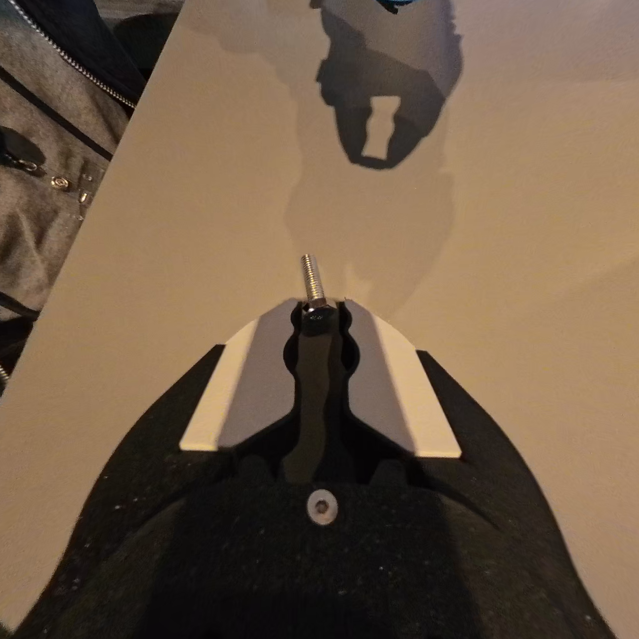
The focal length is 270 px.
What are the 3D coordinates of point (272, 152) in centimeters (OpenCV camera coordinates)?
(-3.3, -11.7, 18.9)

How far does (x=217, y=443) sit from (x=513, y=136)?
0.813 ft

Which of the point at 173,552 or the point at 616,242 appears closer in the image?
the point at 173,552

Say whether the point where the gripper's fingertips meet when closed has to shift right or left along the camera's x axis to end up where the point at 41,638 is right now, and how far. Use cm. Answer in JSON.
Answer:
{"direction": "left", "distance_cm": 4.1}

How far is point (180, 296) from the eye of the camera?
164 millimetres

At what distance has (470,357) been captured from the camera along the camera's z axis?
14.5 centimetres

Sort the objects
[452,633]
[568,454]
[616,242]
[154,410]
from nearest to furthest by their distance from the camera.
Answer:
[452,633] < [154,410] < [568,454] < [616,242]

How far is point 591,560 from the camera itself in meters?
0.119

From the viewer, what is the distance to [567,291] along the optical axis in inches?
5.98

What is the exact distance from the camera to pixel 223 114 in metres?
0.200

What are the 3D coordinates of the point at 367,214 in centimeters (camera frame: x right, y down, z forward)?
(3.1, -6.7, 17.2)

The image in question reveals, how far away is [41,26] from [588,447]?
0.435 meters

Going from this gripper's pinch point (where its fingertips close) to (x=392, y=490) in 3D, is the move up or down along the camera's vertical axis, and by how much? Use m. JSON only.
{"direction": "down", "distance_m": 0.042}

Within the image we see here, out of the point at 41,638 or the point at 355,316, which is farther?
the point at 355,316

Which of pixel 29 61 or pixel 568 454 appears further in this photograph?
pixel 29 61

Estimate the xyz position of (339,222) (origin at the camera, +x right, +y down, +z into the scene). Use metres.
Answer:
(0.013, -0.062, 0.172)

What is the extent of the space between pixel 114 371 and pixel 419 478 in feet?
0.551

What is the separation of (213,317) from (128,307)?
0.054 metres

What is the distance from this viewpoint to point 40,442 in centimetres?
14.6

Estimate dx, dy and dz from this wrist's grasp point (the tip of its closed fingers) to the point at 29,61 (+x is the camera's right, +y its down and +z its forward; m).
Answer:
(-0.216, -0.184, 0.054)

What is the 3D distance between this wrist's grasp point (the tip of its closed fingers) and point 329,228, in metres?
0.056

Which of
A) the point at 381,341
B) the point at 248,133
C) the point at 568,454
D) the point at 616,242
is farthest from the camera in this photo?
the point at 248,133

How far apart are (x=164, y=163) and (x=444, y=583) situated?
0.250 m

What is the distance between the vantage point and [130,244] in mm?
175

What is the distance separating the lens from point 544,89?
0.190 m

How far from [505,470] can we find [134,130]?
0.944ft

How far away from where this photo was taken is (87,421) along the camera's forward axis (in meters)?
0.147
